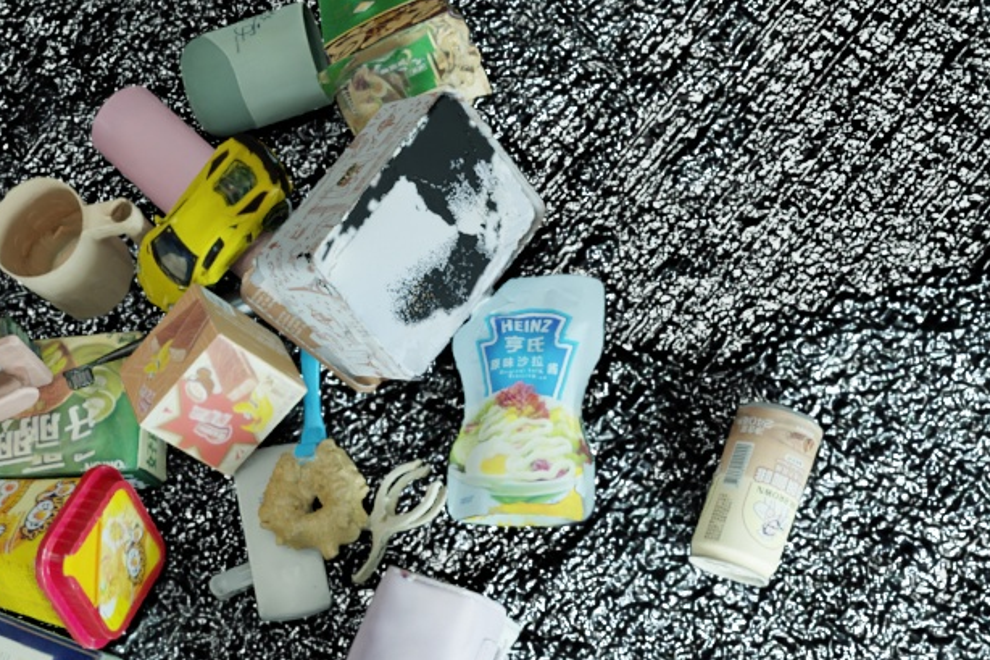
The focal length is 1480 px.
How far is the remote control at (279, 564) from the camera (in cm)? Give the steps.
Opposite edges: (260, 449), (299, 619)
Real span across the view ≈ 13.3 cm
Span in the image = √((299 − 260)² + (619 − 449)²) = 174 px
Distance from the camera = focal length × real span / span in the image = 1480 × 13.3 / 174 = 113.1 cm
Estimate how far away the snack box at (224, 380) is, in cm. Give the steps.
Opposite edges: (150, 331), (268, 435)
Real span across the view ≈ 11.8 cm
Span in the image = √((268 − 150)² + (435 − 331)²) = 157 px
Distance from the camera = focal length × real span / span in the image = 1480 × 11.8 / 157 = 111.2 cm
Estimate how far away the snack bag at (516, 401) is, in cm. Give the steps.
Opposite edges: (530, 277), (521, 527)
Real span across the view ≈ 18.4 cm
Span in the image = √((530 − 521)² + (527 − 277)²) = 250 px
Distance from the camera = focal length × real span / span in the image = 1480 × 18.4 / 250 = 108.9 cm
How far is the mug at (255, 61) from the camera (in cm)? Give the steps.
Opposite edges: (186, 96), (321, 49)
Real span across the view ≈ 11.5 cm
Span in the image = √((321 − 186)² + (96 − 49)²) = 143 px
Distance from the camera = focal length × real span / span in the image = 1480 × 11.5 / 143 = 119.0 cm
